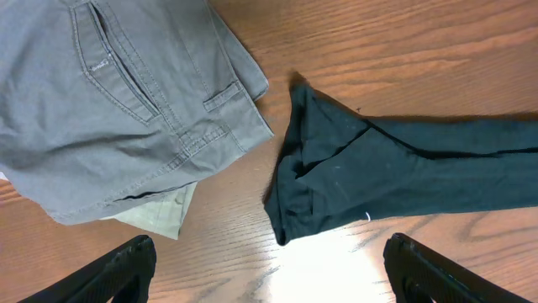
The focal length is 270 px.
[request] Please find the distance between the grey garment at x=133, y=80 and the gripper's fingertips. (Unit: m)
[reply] 0.228
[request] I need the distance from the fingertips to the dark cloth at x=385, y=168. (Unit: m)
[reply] 0.288
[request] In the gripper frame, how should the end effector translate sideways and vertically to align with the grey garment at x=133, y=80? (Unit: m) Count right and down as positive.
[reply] (-0.129, -0.020)
